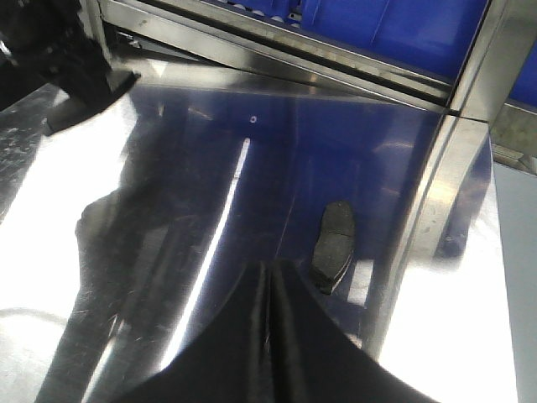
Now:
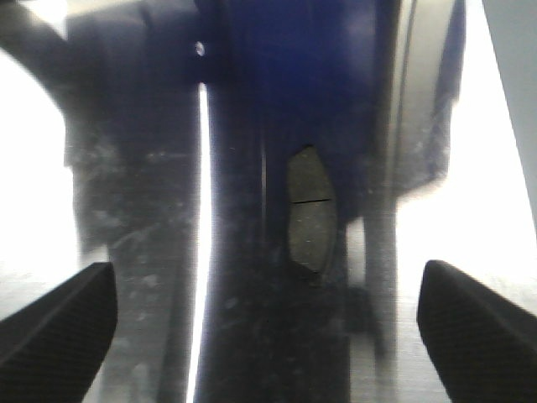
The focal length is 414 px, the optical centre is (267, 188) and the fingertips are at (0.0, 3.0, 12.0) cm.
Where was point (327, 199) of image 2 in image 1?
[350, 236]
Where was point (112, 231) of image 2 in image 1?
[178, 209]
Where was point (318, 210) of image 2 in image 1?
[342, 240]
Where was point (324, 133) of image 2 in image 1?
[356, 200]
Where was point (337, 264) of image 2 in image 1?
[345, 283]
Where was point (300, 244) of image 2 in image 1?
[322, 257]
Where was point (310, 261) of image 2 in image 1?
[327, 270]
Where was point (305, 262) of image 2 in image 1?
[323, 269]
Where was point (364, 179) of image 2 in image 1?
[381, 237]
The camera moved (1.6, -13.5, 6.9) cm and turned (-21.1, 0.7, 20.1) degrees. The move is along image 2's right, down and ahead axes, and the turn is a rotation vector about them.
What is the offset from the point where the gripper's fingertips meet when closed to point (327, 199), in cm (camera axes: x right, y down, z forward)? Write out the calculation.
In image 1: (350, 236)
Lens distortion: small
Without the rotation = (350, 236) rotated by (21.1, -0.7, -20.1) degrees = (332, 52)
Disparity in y = 52 - 199 = -147 px
Pixels from centre = 52 - 188 = -136 px
Depth = (focal length · move down - pixels from centre · move ahead) / disparity = (414 · (-13.5) - (-136) · 6.9) / (-147) = (-5589 - (-938.4)) / (-147) = -4650.6 / (-147) = 31.6 cm
Right of the camera = (x - centre x) · depth / focal length = (327 - 267) · 31.6 / 414 = 4.6 cm
Down from the camera = (y - centre y) · depth / focal length = (199 - 188) · 31.6 / 414 = 0.8 cm
From the fingertips = (right, down, depth) - fingertips = (4.6, 0.8, 31.6) - (0.0, 3.0, 12.0) = (4.6, -2.2, 19.6) cm
Would the fingertips close on that exact spot? no
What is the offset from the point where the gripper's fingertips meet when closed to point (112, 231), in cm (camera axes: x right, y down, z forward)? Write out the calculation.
In image 1: (178, 209)
Lens distortion: small
Without the rotation = (178, 209) rotated by (21.1, -0.7, -20.1) degrees = (155, 88)
Disparity in y = 88 - 231 = -143 px
Pixels from centre = 88 - 188 = -100 px
Depth = (focal length · move down - pixels from centre · move ahead) / disparity = (414 · (-13.5) - (-100) · 6.9) / (-143) = (-5589 - (-690)) / (-143) = -4899 / (-143) = 34.3 cm
Right of the camera = (x - centre x) · depth / focal length = (112 - 267) · 34.3 / 414 = -12.8 cm
Down from the camera = (y - centre y) · depth / focal length = (231 - 188) · 34.3 / 414 = 3.6 cm
From the fingertips = (right, down, depth) - fingertips = (-12.8, 3.6, 34.3) - (0.0, 3.0, 12.0) = (-12.8, 0.6, 22.3) cm
Would the fingertips close on that exact spot? no
